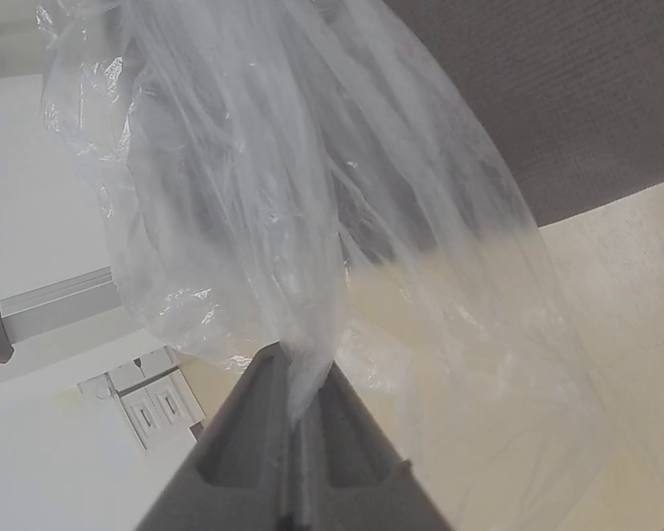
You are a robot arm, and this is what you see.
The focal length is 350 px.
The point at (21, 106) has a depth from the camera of 29 cm.
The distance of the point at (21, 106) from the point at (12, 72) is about 5 cm.
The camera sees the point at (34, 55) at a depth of 26 cm.
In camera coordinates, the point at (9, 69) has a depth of 25 cm.
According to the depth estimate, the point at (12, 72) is 26 cm from the camera.
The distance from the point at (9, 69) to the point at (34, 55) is 3 cm.
